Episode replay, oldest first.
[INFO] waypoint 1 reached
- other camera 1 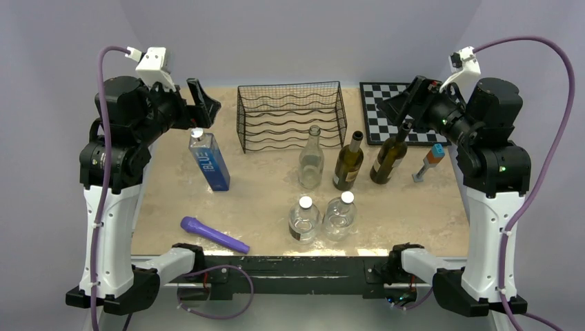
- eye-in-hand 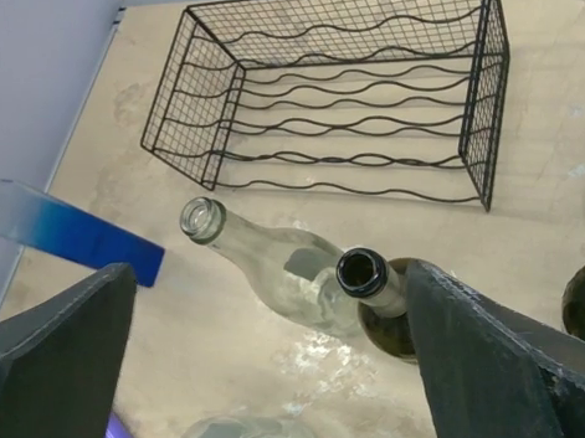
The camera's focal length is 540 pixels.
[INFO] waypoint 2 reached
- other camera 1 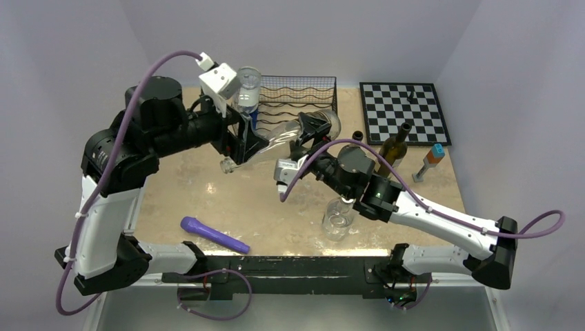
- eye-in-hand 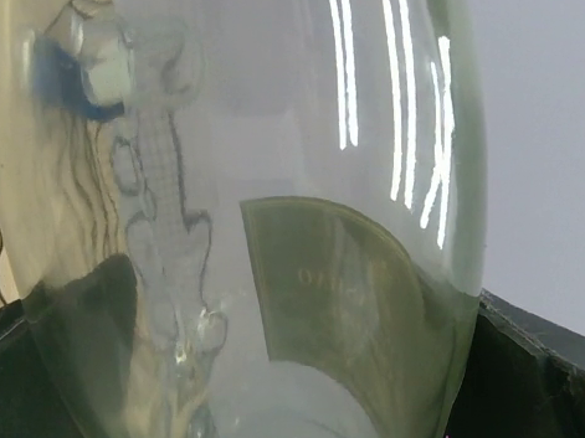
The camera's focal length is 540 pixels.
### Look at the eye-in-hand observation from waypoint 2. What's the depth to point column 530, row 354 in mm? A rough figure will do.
83 millimeters or so.

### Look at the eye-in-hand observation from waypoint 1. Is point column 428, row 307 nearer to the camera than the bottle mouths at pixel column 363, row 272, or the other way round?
Point column 428, row 307 is closer.

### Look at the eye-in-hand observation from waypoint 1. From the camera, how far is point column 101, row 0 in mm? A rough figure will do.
Somewhere near 1011 millimeters.

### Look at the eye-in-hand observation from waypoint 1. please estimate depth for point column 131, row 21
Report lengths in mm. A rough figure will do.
Looks like 967 millimeters.

